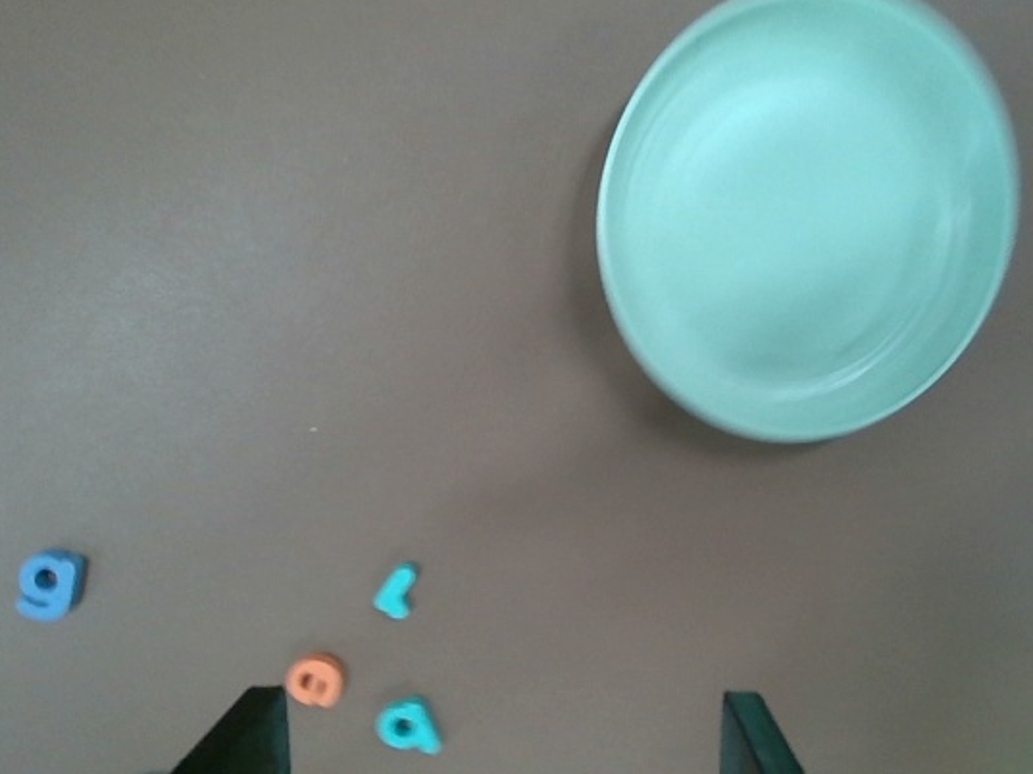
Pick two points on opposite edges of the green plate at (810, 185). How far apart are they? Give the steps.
Physical size ≈ 19.7 cm
Edge pixels: (599, 208), (1016, 208)
Apparent size = 1016 - 599 = 417 px
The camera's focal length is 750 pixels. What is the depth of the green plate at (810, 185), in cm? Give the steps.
Depth = focal length · physical size / apparent size = 750 · 19.7 / 417 = 35.4 cm
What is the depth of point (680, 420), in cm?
37.4
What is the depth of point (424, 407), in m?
0.36
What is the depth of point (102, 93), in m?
0.32
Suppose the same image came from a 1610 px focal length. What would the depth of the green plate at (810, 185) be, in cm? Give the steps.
Depth = focal length · physical size / apparent size = 1610 · 19.7 / 417 = 76.1 cm
